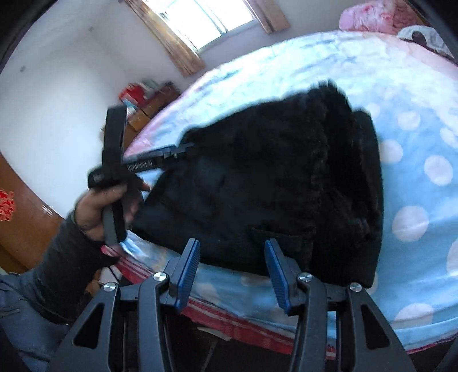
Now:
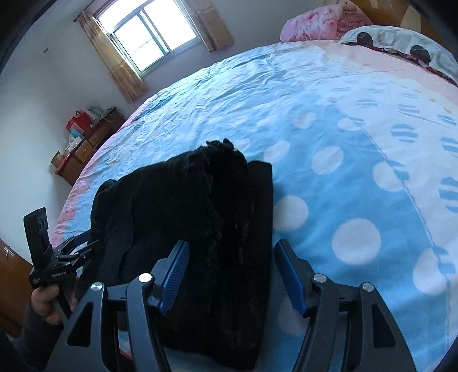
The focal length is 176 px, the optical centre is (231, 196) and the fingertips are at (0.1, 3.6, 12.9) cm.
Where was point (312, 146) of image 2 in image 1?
[396, 111]
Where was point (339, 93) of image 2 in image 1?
[407, 80]
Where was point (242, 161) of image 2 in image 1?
[349, 107]
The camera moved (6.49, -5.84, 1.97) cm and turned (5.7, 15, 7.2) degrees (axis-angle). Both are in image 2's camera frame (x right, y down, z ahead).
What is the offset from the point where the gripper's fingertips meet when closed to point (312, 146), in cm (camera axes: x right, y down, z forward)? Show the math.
Same point in image 1: (396, 111)
Lens distortion: too large to triangulate
Depth by eye ≈ 14.7 cm
Right of the camera ≈ 7.6 cm
Down from the camera ≈ -4.7 cm
Offset = (right, down, depth) - fingertips = (7.6, -4.7, 14.7) - (0.1, 3.6, 12.9) = (7.5, -8.3, 1.8) cm
Between the fingers? no
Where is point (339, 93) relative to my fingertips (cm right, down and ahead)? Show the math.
Same point in image 1: (407, 80)
Lens distortion: too large to triangulate
Depth by eye ≈ 18.6 cm
Right of the camera ≈ 15.8 cm
Down from the camera ≈ -15.0 cm
Offset = (right, down, depth) - fingertips = (15.8, -15.0, 18.6) - (0.1, 3.6, 12.9) = (15.7, -18.6, 5.7) cm
Between the fingers? no
